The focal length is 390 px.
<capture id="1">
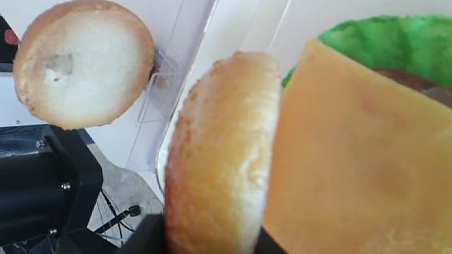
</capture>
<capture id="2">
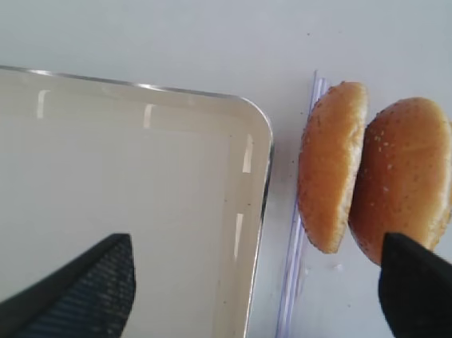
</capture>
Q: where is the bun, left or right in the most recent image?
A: right
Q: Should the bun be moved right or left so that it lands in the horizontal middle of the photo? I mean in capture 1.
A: right
